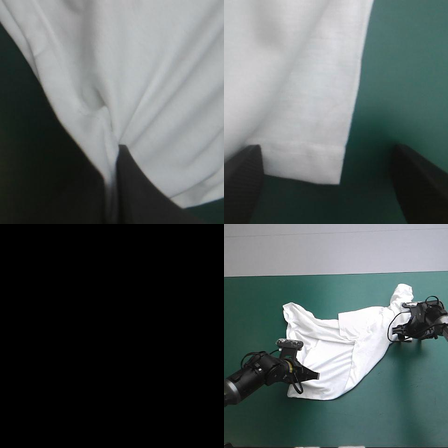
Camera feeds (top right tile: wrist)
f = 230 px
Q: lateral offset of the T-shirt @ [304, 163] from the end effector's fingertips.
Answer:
left by 1.2 cm
